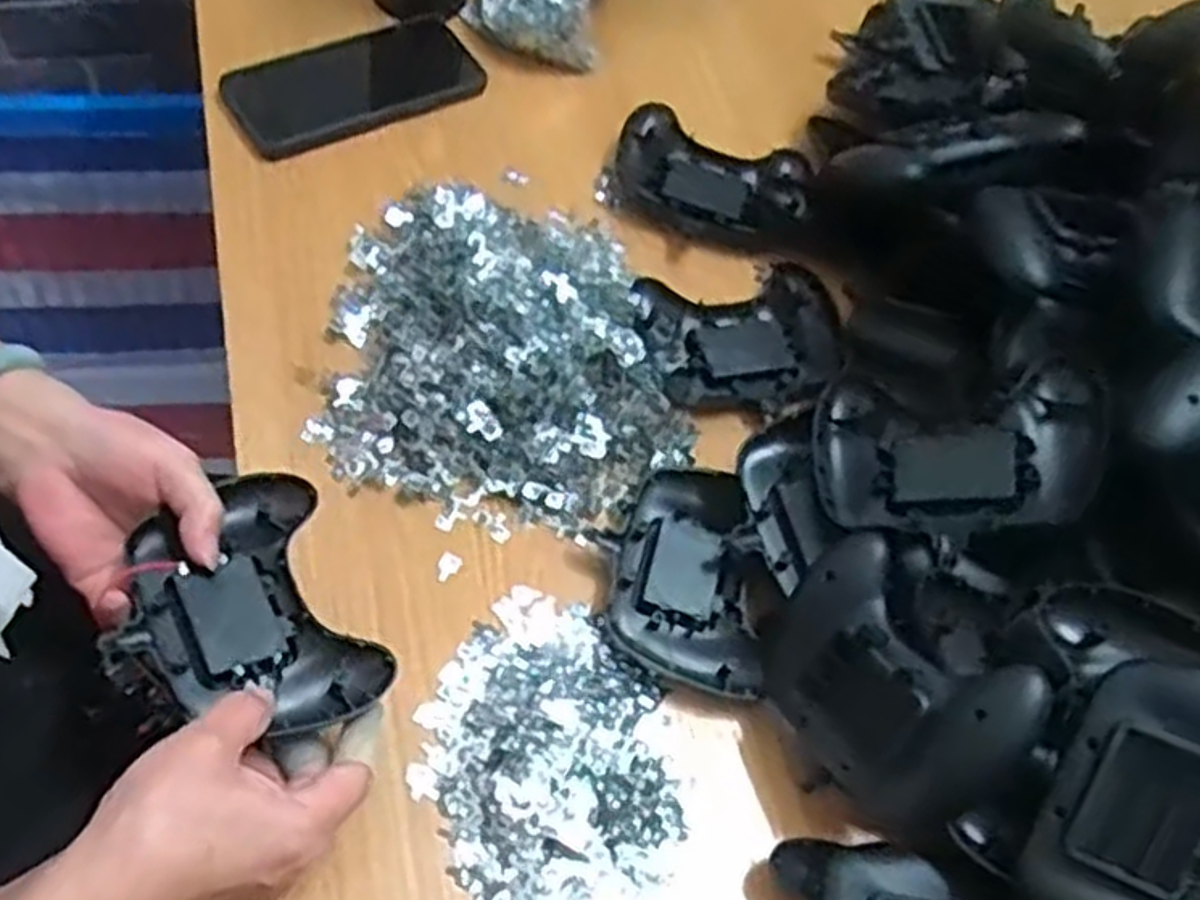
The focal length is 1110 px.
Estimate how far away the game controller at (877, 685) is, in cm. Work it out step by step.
Opposite edges: (783, 606), (1003, 792)
Real span ≈ 12.7 cm
Apparent span = √((1003 − 783)² + (792 − 606)²) = 288 px
Depth = focal length × real span / apparent span = 1110 × 12.7 / 288 = 48.9 cm
